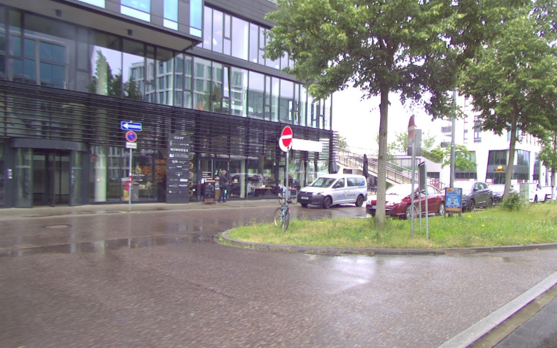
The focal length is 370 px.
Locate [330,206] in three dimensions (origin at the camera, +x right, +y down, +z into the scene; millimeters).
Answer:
(2734, 1632, 19218)

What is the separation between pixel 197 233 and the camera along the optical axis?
404 inches

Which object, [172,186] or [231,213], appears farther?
[172,186]

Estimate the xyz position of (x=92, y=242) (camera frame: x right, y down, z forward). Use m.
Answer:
(-4.30, 1.53, 8.57)

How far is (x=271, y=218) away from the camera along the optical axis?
1192cm

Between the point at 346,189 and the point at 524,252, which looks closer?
the point at 524,252

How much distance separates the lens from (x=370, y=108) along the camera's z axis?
32.7ft

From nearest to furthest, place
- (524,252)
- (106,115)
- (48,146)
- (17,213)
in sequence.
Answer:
1. (524,252)
2. (17,213)
3. (48,146)
4. (106,115)

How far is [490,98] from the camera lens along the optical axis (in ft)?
57.9

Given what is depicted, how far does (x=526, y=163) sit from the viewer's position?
59.1 metres

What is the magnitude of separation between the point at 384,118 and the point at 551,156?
1829cm

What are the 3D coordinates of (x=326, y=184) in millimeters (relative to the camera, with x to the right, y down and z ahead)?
(2823, 563, 21330)

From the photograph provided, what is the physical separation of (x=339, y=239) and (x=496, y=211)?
11356 mm

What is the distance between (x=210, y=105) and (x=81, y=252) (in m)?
18.1

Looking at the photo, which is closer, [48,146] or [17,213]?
[17,213]

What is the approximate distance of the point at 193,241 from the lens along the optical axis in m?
9.00

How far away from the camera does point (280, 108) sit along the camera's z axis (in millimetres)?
27971

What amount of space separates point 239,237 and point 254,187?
15902 millimetres

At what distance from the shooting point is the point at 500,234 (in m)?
8.75

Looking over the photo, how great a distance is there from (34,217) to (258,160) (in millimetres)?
19195

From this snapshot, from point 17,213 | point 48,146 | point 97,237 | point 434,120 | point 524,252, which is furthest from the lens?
point 48,146

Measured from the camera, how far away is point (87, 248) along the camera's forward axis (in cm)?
792

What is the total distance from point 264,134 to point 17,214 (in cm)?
1401
